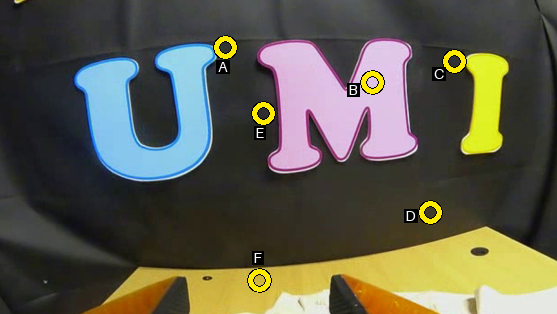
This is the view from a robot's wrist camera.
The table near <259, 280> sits 657 millimeters from the camera.
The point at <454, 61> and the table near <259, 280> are 779 millimeters apart.
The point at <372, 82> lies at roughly 587 millimeters from the camera.
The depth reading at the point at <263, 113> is 598 millimeters.
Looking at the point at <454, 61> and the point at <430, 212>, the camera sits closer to the point at <454, 61>.
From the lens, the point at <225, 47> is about 562 millimeters away.
